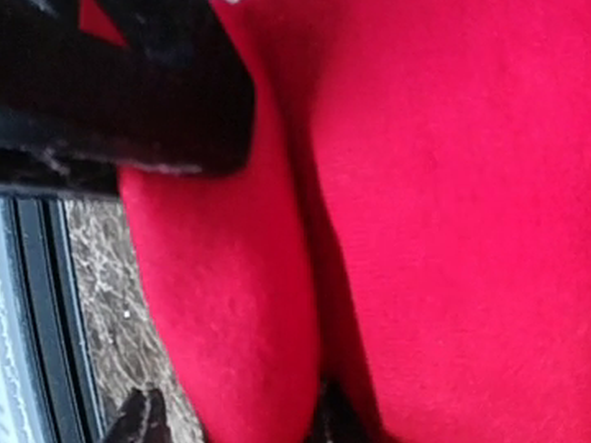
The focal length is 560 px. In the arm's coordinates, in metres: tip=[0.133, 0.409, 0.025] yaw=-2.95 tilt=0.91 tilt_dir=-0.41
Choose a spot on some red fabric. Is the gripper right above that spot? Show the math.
Red fabric: at (504, 187)
Where the gripper would land: (238, 415)
Gap right in the image ≈ 0.032 m
Gap up in the image ≈ 0.035 m
Image right, in the arm's axes = (cos(yaw), sin(yaw)) = (cos(-2.95), sin(-2.95)) = (-0.982, -0.190)
Image up, in the arm's axes = (-sin(yaw), cos(yaw)) = (0.190, -0.982)
Move = gap right * image right + gap up * image up = 0.032 * (-0.982, -0.190) + 0.035 * (0.190, -0.982) = (-0.025, -0.040) m
New position = tip + move = (0.133, 0.409) + (-0.025, -0.040) = (0.108, 0.369) m
Distance to move = sqrt((-0.025)^2 + (-0.040)^2) = 0.047 m
Lined up (within 0.02 m)? 0.047 >= 0.02, so no
